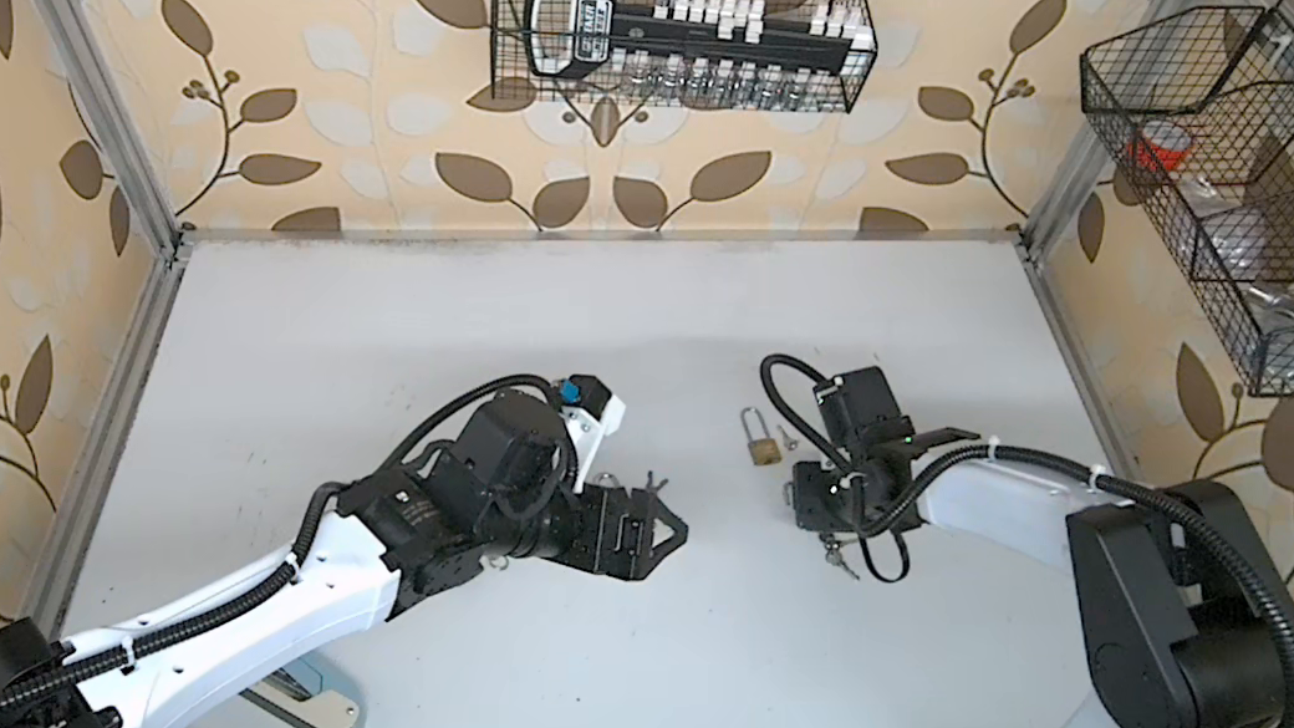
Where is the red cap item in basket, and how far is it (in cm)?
(1162, 142), 88.5 cm
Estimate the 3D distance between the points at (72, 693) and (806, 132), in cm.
98.5
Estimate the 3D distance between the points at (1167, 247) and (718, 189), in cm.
53.2
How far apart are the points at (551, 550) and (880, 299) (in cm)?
65.2
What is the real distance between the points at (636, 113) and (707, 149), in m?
0.11
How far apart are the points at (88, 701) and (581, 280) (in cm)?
89.9
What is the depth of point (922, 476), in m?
0.67
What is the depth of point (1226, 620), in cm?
48.9
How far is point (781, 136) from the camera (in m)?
1.15
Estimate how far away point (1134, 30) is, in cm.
84.6
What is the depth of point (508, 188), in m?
1.21
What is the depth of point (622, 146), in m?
1.16
